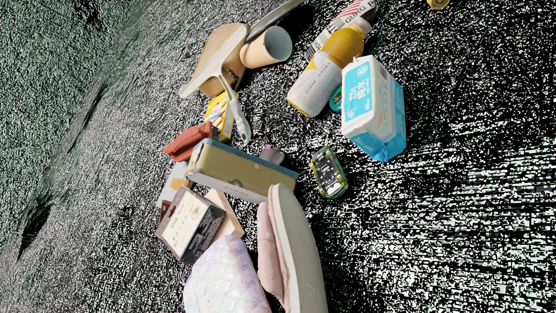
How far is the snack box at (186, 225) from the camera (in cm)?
75.7
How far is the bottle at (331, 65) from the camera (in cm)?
70.3
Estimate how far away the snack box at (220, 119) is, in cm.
96.8
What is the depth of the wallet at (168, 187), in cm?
96.0
